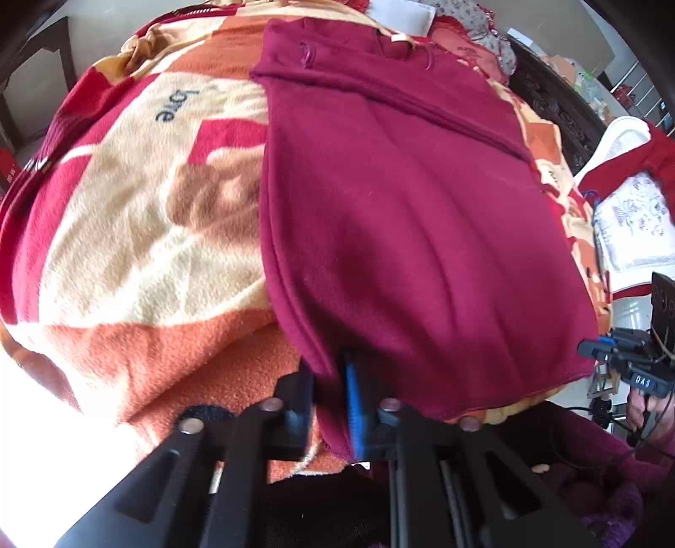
Estimate depth: the point at <399, 475>. -> 51 mm
Which of the two, the point at <122, 341> or the point at <320, 230>, is further from the camera? -> the point at <320, 230>
Guess how far the point at <418, 370> is from the lens. -> 127 mm
Guess how far the point at <362, 179> is from the lens. -> 166 mm
Compute the depth of the point at <245, 287> in camera coordinates. -> 121 mm
What's the camera depth reading for the point at <458, 409>? -> 129 mm
